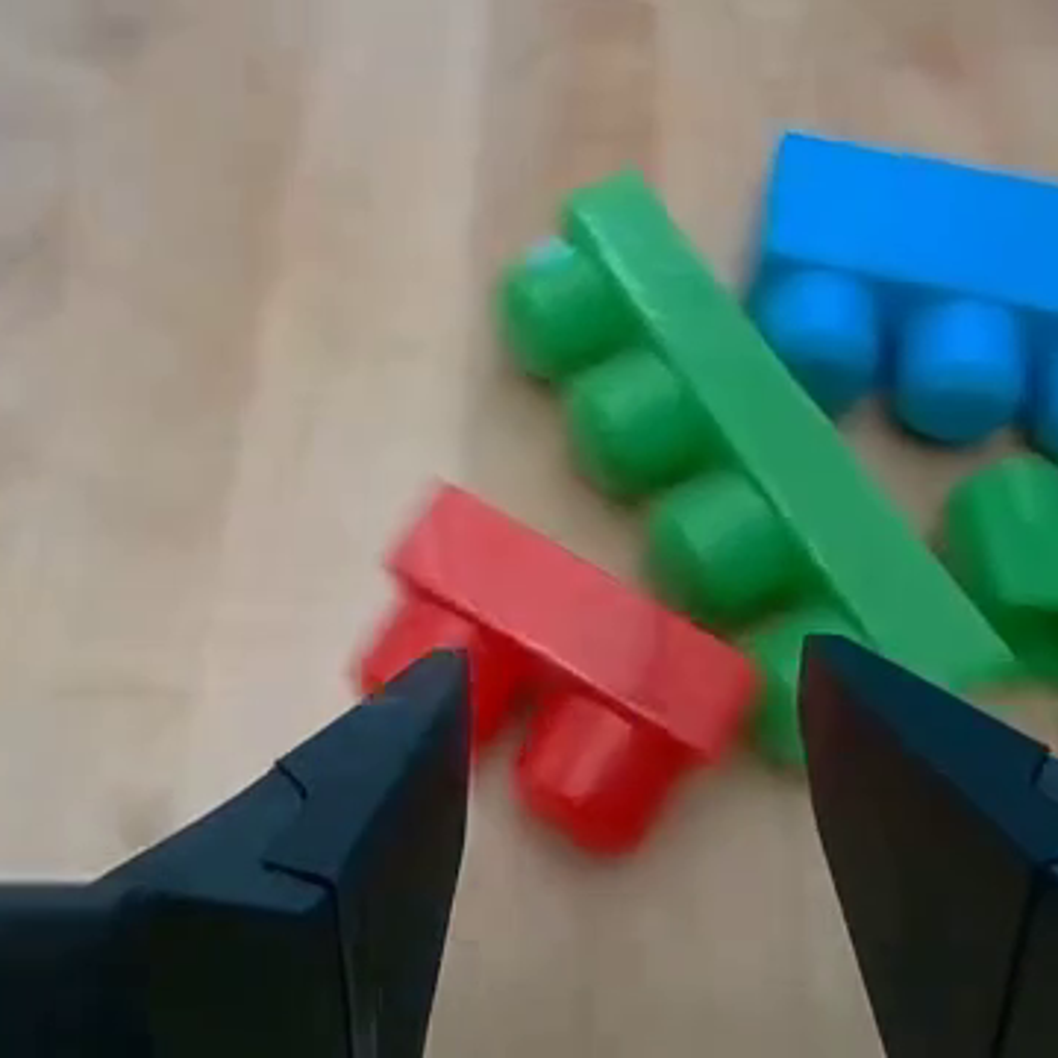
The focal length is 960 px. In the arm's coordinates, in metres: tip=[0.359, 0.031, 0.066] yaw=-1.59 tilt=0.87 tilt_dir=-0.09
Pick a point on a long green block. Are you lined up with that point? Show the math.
Long green block: at (745, 468)
Going straight down, the gripper lands at: (578, 802)
Gap right in the picture ≈ 0.031 m
Gap up in the picture ≈ 0.058 m
Picture right, in the arm's axes = (cos(yaw), sin(yaw)) = (cos(-1.59), sin(-1.59)) = (-0.019, -1.000)
Picture up, in the arm's axes = (-sin(yaw), cos(yaw)) = (1.000, -0.019)
Move = gap right × picture right + gap up × picture up = 0.031 × (-0.019, -1.000) + 0.058 × (1.000, -0.019) = (0.057, -0.032) m
New position = tip + move = (0.359, 0.031) + (0.057, -0.032) = (0.416, -0.001) m
Length of the move = √(0.057² + (-0.032)²) = 0.065 m
Lined up (within 0.02 m)? 0.065 ≥ 0.02, so no
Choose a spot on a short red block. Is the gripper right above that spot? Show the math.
Short red block: at (571, 662)
Going straight down, the gripper lands at: (578, 802)
Gap right in the picture ≈ -0.001 m
Gap up in the picture ≈ 0.019 m
Picture right, in the arm's axes = (cos(yaw), sin(yaw)) = (cos(-1.59), sin(-1.59)) = (-0.019, -1.000)
Picture up, in the arm's axes = (-sin(yaw), cos(yaw)) = (1.000, -0.019)
Move = gap right × picture right + gap up × picture up = -0.001 × (-0.019, -1.000) + 0.019 × (1.000, -0.019) = (0.019, 0.001) m
New position = tip + move = (0.359, 0.031) + (0.019, 0.001) = (0.378, 0.032) m
Length of the move = √(0.019² + 0.001²) = 0.019 m
Lined up (within 0.02 m)? 0.019 < 0.02, so yes
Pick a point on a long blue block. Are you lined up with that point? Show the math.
Long blue block: at (1056, 280)
Going straight down, the gripper lands at: (578, 802)
Gap right in the picture ≈ 0.103 m
Gap up in the picture ≈ 0.108 m
Picture right, in the arm's axes = (cos(yaw), sin(yaw)) = (cos(-1.59), sin(-1.59)) = (-0.019, -1.000)
Picture up, in the arm's axes = (-sin(yaw), cos(yaw)) = (1.000, -0.019)
Move = gap right × picture right + gap up × picture up = 0.103 × (-0.019, -1.000) + 0.108 × (1.000, -0.019) = (0.106, -0.105) m
New position = tip + move = (0.359, 0.031) + (0.106, -0.105) = (0.465, -0.074) m
Length of the move = √(0.106² + (-0.105)²) = 0.149 m
Lined up (within 0.02 m)? 0.149 ≥ 0.02, so no
